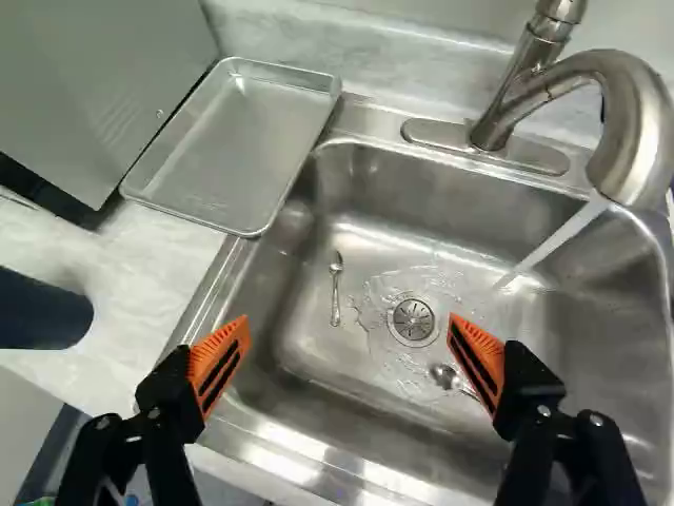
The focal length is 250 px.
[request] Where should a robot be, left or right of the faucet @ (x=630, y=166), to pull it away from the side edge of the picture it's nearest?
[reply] Left
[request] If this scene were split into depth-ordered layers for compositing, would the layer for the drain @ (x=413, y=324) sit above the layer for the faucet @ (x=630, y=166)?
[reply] No
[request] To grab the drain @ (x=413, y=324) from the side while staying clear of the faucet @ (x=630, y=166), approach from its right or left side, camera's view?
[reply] Left
